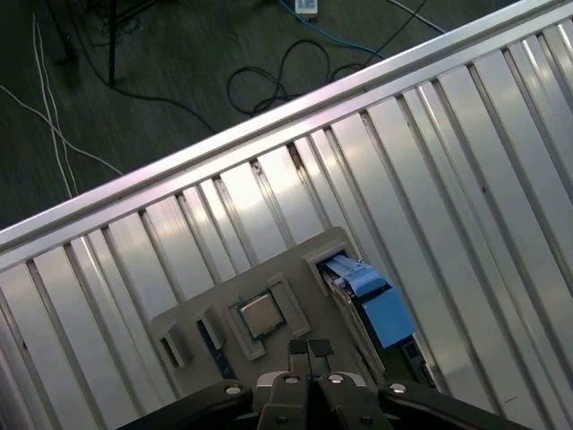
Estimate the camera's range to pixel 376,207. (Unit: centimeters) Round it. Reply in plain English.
In this image, the depth of pixel 376,207 is roughly 35 centimeters.
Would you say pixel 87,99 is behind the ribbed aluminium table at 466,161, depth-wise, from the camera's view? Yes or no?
yes
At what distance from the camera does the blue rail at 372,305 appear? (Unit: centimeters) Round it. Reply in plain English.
The range from the camera to the blue rail at 372,305 is 19 centimeters.
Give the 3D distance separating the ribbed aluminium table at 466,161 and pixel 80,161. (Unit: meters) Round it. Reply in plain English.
The real-world distance between the ribbed aluminium table at 466,161 and pixel 80,161 is approximately 1.20 meters.
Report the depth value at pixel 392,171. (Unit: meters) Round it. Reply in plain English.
From where the picture was taken, pixel 392,171 is about 0.36 meters away.
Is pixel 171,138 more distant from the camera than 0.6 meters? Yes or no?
yes
